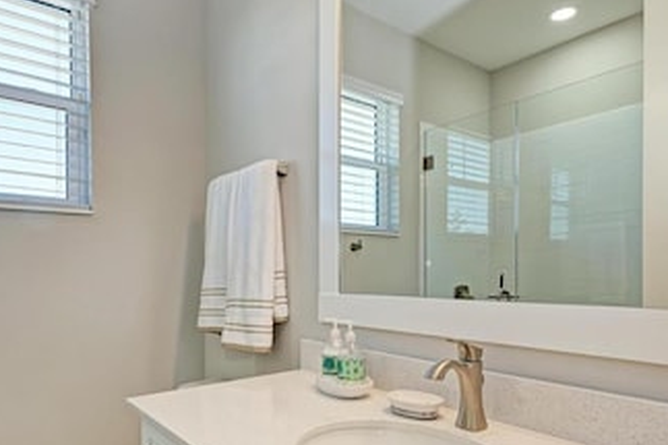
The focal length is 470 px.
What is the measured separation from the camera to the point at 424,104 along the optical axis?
1231mm

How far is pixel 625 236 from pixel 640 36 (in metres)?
0.33

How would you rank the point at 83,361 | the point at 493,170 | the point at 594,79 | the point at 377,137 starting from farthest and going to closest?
1. the point at 83,361
2. the point at 377,137
3. the point at 493,170
4. the point at 594,79

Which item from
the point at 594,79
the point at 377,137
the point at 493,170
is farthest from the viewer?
the point at 377,137

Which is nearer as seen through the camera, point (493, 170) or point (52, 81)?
point (493, 170)

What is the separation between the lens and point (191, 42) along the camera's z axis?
6.84 feet

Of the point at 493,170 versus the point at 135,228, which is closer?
the point at 493,170

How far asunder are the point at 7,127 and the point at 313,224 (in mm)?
1132

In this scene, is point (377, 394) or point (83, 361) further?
point (83, 361)

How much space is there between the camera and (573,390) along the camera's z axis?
32.8 inches

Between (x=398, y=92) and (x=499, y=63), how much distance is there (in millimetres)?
304

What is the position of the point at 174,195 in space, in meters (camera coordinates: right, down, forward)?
(-0.67, -0.10, 1.97)

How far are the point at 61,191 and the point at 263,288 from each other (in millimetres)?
870

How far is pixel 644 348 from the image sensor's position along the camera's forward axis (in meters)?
0.76

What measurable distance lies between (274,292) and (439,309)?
1.98ft

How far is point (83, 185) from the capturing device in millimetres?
1758

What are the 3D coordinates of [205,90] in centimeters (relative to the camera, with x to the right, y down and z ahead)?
(-56, -55, 209)

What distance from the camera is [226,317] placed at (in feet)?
5.29

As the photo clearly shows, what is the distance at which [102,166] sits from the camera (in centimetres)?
179

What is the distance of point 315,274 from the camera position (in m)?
1.45

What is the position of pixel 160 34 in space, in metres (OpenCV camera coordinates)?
(-0.72, -0.75, 2.00)

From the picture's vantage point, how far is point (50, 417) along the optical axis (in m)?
1.59

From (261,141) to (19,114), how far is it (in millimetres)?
850
